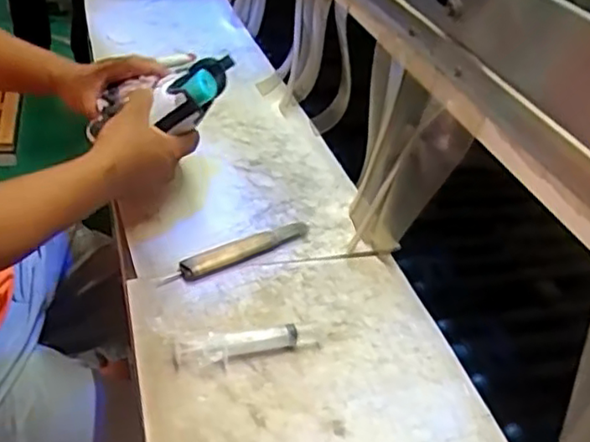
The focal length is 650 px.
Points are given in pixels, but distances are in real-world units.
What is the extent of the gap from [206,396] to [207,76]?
0.371 m

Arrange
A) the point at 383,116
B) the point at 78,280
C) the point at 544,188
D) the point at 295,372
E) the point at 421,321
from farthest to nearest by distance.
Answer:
1. the point at 78,280
2. the point at 383,116
3. the point at 421,321
4. the point at 295,372
5. the point at 544,188

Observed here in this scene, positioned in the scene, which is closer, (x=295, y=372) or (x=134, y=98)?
(x=295, y=372)

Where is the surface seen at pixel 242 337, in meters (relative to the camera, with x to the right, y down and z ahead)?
(-0.048, 0.106, 0.591)

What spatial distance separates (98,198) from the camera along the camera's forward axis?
2.135ft

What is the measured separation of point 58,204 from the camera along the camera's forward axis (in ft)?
1.886

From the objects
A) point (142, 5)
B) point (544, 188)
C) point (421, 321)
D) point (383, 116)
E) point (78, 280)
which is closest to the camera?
point (544, 188)

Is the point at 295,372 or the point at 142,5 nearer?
the point at 295,372

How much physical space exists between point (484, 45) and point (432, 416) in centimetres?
46.3

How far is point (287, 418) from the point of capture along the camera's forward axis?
55.3cm

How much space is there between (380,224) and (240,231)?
162 mm

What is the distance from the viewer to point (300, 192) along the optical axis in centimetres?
84.2

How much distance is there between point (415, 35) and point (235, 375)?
1.313 feet

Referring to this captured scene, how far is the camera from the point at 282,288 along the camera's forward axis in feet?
2.221

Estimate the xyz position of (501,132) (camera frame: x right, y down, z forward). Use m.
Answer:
(0.177, -0.076, 0.564)

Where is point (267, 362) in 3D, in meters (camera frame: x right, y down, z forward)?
(-0.025, 0.131, 0.604)

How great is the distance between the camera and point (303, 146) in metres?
0.931

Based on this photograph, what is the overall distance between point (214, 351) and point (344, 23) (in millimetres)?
543

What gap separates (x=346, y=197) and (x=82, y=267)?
1.253 feet

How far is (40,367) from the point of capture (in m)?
0.724

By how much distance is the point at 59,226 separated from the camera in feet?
1.966

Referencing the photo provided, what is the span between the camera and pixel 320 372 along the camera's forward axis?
597mm

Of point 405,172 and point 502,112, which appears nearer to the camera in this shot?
point 502,112
